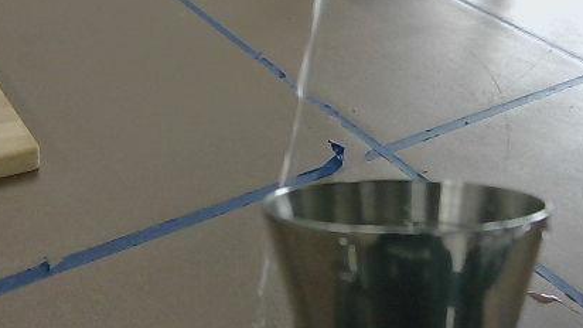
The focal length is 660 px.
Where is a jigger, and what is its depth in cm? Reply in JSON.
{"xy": [406, 273], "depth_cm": 17.8}
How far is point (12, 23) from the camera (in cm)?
59.1
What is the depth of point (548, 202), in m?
0.52
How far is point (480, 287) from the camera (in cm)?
18.6
